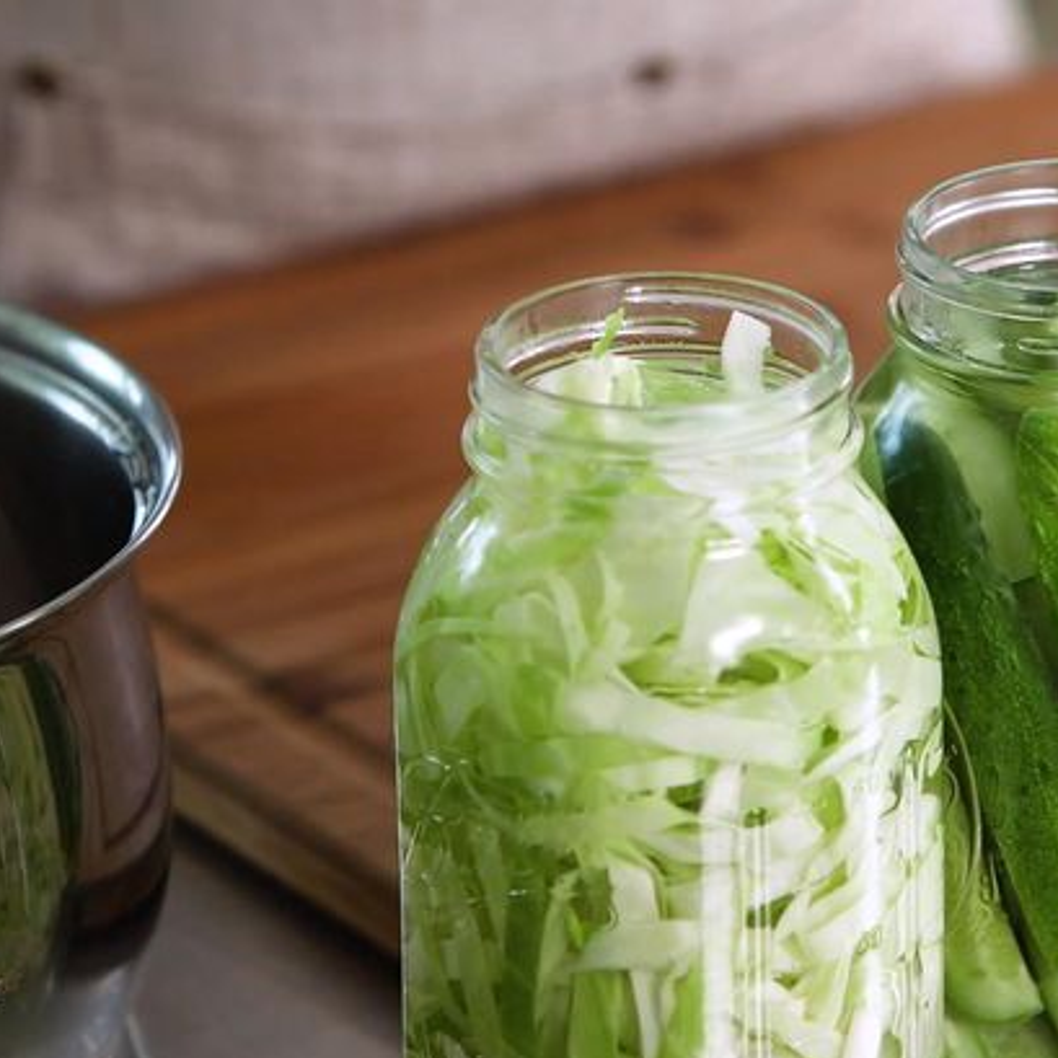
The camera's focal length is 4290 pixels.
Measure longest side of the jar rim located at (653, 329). 71 mm
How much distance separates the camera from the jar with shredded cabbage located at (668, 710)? 791 mm
